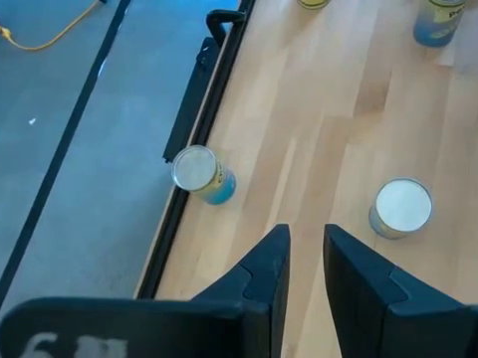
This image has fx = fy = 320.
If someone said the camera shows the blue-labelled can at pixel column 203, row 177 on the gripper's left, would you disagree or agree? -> agree
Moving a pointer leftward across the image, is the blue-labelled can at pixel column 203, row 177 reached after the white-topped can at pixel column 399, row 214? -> yes
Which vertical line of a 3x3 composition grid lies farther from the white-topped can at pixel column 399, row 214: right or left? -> left
